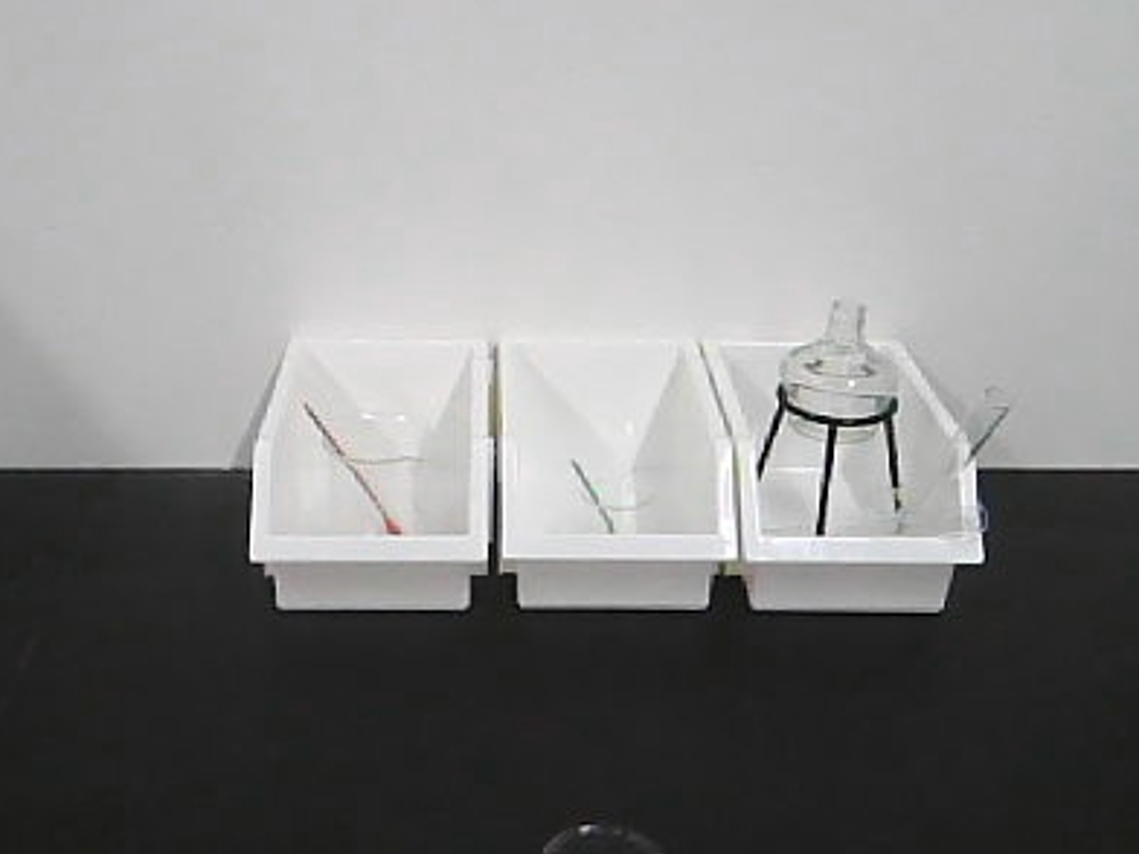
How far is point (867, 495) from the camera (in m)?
1.106
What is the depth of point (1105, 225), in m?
1.080
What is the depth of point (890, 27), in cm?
101.9
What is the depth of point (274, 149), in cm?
104.7
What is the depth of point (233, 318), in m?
1.099
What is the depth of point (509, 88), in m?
1.028
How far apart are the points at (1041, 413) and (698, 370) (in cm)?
29.3
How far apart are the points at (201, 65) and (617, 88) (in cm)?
29.8
